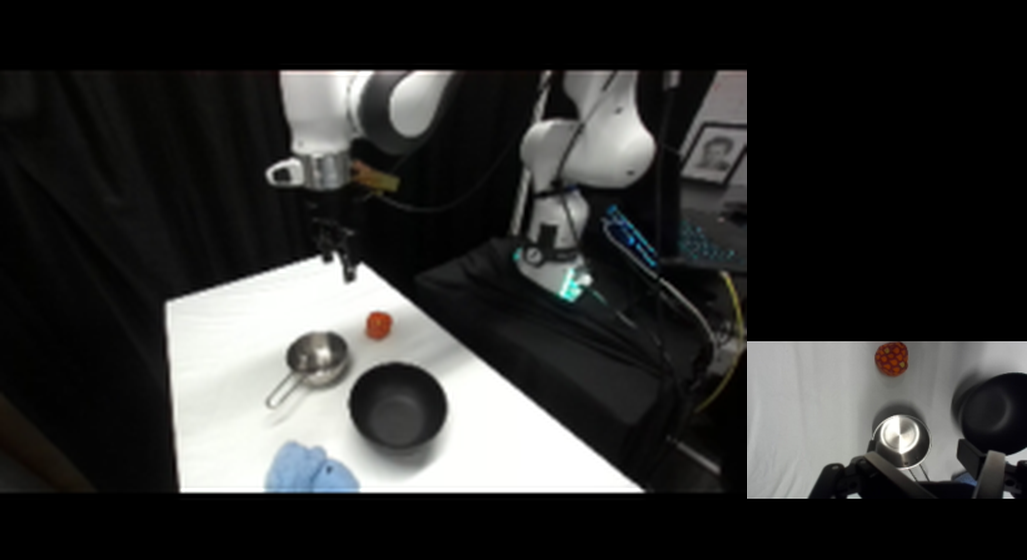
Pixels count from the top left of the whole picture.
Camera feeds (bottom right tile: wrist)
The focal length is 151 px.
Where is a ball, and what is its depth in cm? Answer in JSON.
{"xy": [891, 358], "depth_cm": 28.7}
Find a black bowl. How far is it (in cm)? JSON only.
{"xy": [993, 414], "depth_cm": 35.8}
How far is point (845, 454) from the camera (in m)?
0.395
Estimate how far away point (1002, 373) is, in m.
0.340
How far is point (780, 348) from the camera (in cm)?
32.7
